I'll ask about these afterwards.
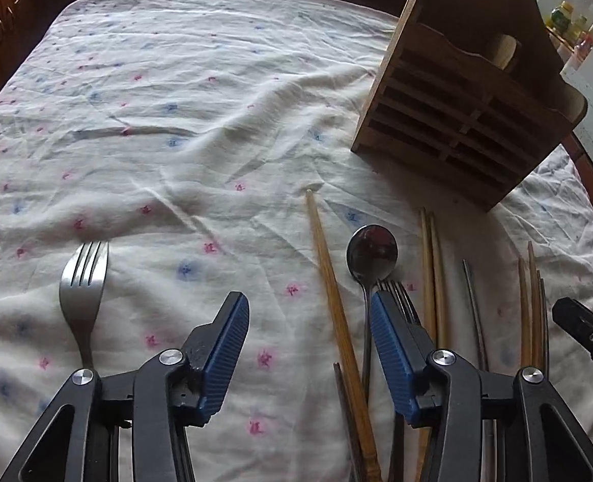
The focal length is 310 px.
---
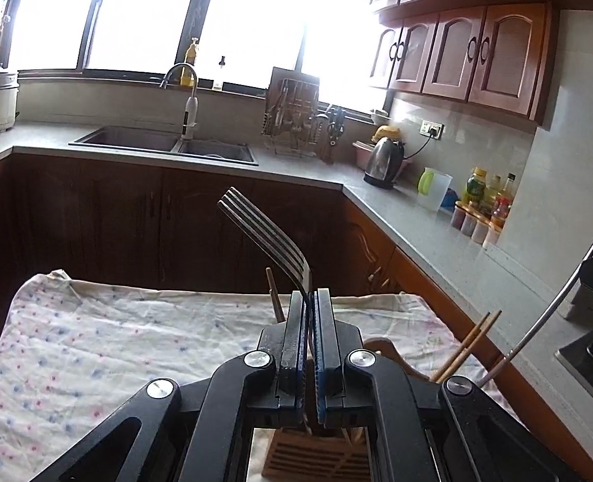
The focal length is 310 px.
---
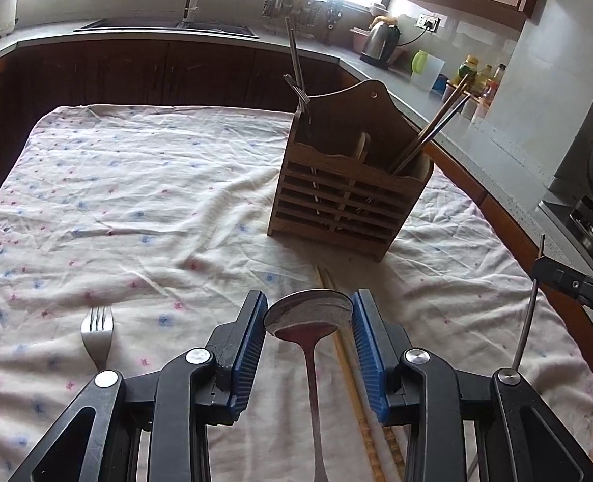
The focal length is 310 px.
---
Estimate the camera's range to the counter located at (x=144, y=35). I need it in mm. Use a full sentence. From the viewpoint of this photo, the counter located at (x=144, y=35) is 887 mm away.
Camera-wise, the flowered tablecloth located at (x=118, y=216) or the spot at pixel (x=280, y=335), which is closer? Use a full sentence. Out of the flowered tablecloth located at (x=118, y=216) and the spot at pixel (x=280, y=335), closest to the camera is the spot at pixel (x=280, y=335).
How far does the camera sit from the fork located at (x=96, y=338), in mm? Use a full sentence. The scene depth at the fork located at (x=96, y=338) is 204 mm.
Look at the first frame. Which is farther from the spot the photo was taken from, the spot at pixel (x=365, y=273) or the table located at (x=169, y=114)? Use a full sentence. As for the spot at pixel (x=365, y=273) and the table located at (x=169, y=114), the farther away is the table located at (x=169, y=114).
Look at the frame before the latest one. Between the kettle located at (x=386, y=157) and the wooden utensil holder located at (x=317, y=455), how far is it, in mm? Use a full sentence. A straight line from the wooden utensil holder located at (x=317, y=455) to the kettle located at (x=386, y=157) would be 1281 mm long.
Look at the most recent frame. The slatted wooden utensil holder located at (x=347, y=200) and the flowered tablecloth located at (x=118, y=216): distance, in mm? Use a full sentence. The straight-line distance between the slatted wooden utensil holder located at (x=347, y=200) and the flowered tablecloth located at (x=118, y=216) is 251 mm.
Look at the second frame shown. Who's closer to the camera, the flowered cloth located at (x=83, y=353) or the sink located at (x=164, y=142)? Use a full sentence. Of the flowered cloth located at (x=83, y=353) and the sink located at (x=164, y=142), the lower depth value goes to the flowered cloth.
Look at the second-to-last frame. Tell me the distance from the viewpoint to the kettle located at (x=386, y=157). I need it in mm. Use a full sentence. The scene depth at the kettle located at (x=386, y=157) is 1324 mm.
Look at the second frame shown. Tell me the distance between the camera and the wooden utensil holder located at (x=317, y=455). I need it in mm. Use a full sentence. The wooden utensil holder located at (x=317, y=455) appears at a camera distance of 241 mm.
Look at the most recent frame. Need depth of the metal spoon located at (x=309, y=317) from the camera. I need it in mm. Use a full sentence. The distance between the lens and the metal spoon located at (x=309, y=317) is 114 mm.
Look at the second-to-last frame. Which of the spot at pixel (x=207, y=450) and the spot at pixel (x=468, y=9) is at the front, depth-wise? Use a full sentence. Checking the spot at pixel (x=207, y=450) against the spot at pixel (x=468, y=9), the one with less depth is the spot at pixel (x=207, y=450).
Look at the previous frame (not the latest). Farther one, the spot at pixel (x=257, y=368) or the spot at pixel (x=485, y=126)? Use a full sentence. For the spot at pixel (x=257, y=368) versus the spot at pixel (x=485, y=126), the deeper object is the spot at pixel (x=485, y=126).
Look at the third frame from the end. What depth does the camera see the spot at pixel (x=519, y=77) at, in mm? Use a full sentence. The spot at pixel (x=519, y=77) is at a depth of 181 mm.
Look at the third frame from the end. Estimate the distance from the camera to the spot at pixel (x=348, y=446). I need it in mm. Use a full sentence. The spot at pixel (x=348, y=446) lies at roughly 137 mm from the camera.
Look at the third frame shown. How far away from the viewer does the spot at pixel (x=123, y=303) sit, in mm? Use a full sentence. The spot at pixel (x=123, y=303) appears at a camera distance of 241 mm.
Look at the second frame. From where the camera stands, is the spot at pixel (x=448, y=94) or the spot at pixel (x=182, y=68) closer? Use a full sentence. Between the spot at pixel (x=448, y=94) and the spot at pixel (x=182, y=68), the one closer to the camera is the spot at pixel (x=448, y=94).
